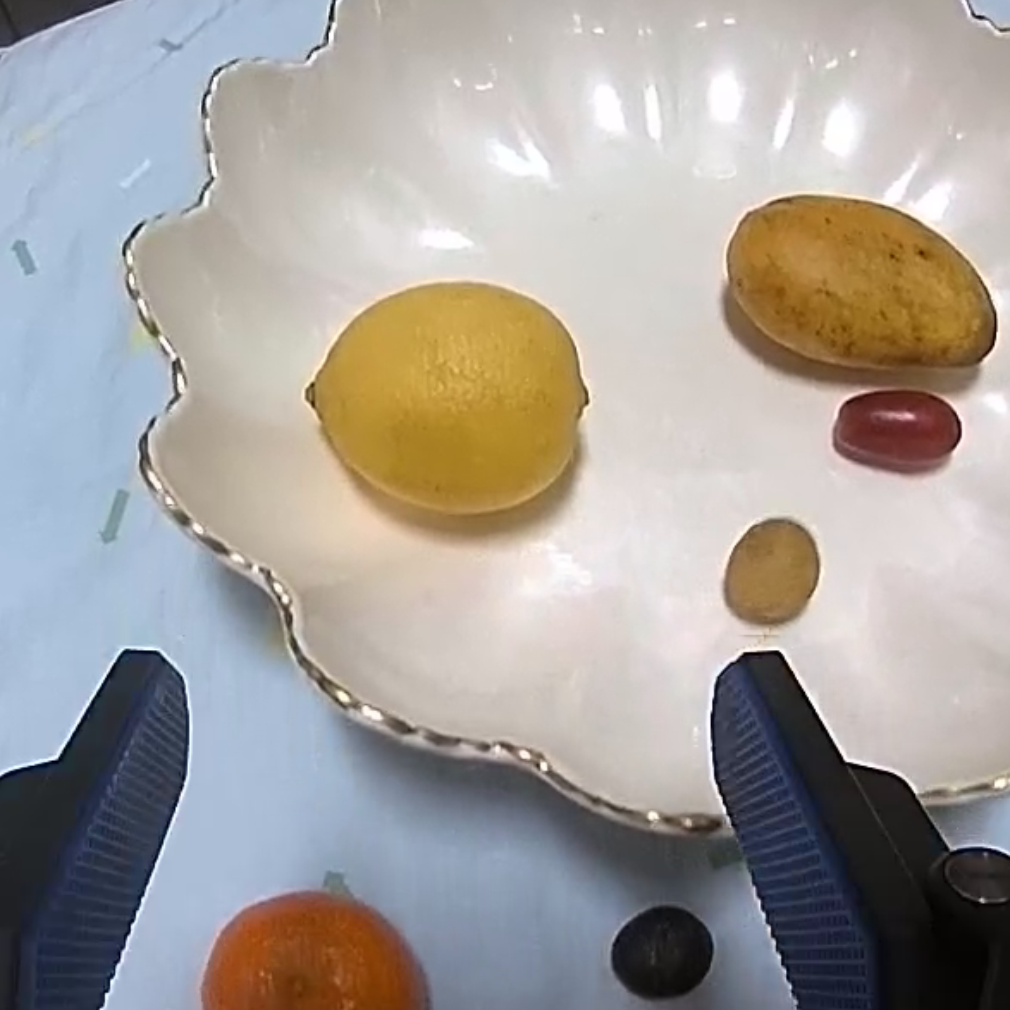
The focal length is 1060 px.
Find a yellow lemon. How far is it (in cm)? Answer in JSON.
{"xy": [446, 391], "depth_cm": 23.0}
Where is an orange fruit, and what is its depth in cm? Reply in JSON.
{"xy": [312, 990], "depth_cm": 18.2}
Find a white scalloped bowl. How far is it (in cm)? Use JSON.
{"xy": [561, 119], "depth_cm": 32.3}
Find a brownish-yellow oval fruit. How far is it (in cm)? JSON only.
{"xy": [828, 276], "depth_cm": 25.6}
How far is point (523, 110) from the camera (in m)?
0.321
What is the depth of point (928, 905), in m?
0.072
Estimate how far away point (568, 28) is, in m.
0.320
